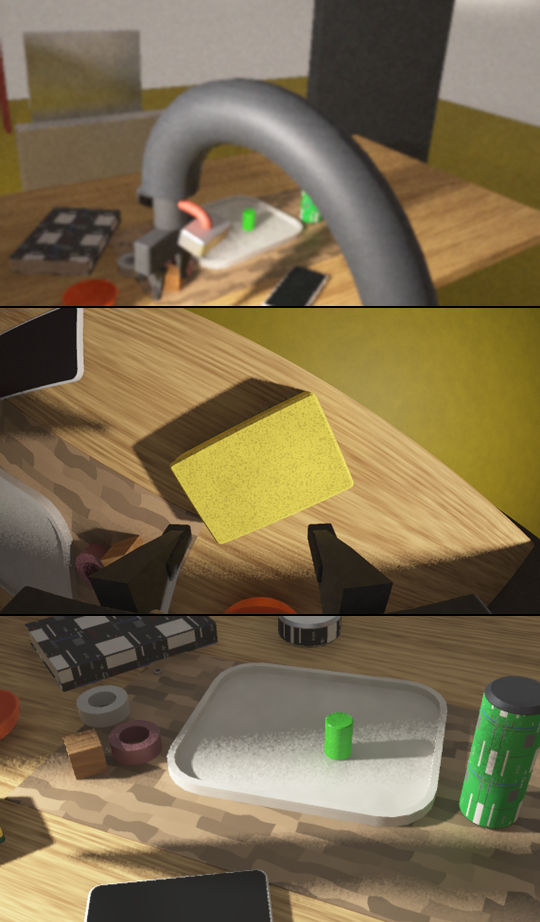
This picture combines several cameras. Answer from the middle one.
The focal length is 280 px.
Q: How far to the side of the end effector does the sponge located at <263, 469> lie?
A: 5 mm right
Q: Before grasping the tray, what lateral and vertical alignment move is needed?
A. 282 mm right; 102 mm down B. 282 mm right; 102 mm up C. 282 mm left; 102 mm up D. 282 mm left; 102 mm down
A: D.
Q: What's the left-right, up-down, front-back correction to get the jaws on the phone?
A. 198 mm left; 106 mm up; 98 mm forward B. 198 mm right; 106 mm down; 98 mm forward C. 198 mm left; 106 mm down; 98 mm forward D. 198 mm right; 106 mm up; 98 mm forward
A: A.
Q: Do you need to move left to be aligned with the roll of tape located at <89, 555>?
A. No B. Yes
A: B.
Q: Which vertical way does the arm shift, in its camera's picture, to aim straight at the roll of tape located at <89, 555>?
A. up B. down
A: B.
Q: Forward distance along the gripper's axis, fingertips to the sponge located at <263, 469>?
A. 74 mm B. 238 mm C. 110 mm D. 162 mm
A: A.
